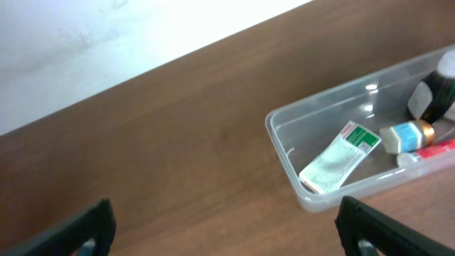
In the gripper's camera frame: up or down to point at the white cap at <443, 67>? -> up
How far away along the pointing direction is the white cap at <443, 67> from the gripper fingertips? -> 234 mm
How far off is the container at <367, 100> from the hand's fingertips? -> 341 mm
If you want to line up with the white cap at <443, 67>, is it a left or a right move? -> right
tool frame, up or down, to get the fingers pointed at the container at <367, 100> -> down
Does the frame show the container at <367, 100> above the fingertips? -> yes
